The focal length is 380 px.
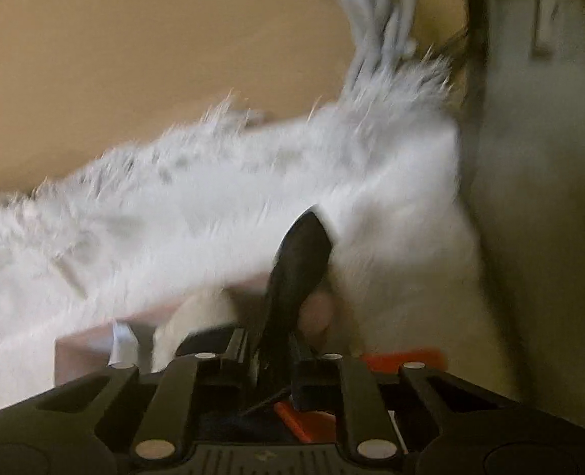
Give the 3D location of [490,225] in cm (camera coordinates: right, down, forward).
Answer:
(12.6, -0.9, 21.5)

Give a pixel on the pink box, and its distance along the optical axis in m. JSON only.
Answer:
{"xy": [80, 343], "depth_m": 0.219}

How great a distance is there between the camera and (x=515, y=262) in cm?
19.5

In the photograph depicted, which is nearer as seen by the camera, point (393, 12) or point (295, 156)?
point (393, 12)

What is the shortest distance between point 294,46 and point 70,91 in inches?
6.28

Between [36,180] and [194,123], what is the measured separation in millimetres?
153

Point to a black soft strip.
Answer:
[298,262]

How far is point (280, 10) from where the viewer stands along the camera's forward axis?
8.07 inches

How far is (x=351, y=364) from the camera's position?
0.09 m

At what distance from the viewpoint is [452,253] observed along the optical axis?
0.728 feet

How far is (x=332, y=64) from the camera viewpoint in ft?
0.79

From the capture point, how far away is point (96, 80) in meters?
0.22

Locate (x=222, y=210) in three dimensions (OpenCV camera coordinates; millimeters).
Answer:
(-54, -21, 285)

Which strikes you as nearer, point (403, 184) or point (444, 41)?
point (444, 41)

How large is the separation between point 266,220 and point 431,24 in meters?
0.18

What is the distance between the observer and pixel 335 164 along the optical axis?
10.61 inches

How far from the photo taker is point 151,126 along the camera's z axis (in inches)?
10.07
